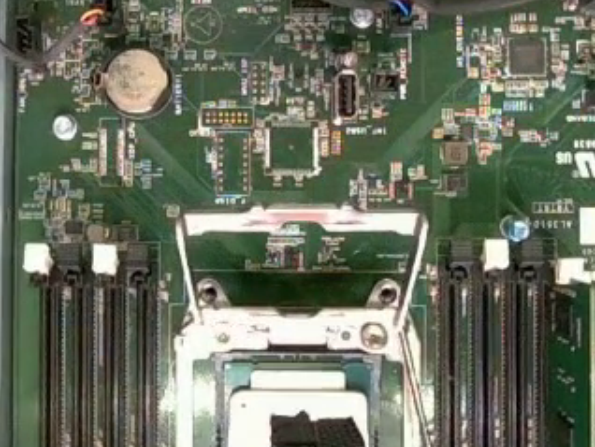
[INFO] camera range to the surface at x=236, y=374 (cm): 23.1
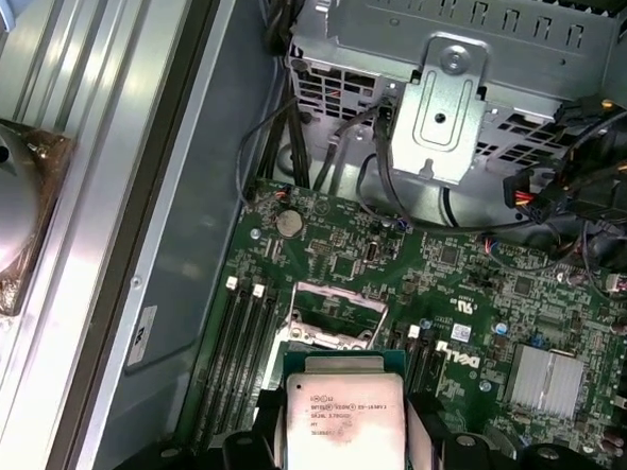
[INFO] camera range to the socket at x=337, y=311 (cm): 31.7
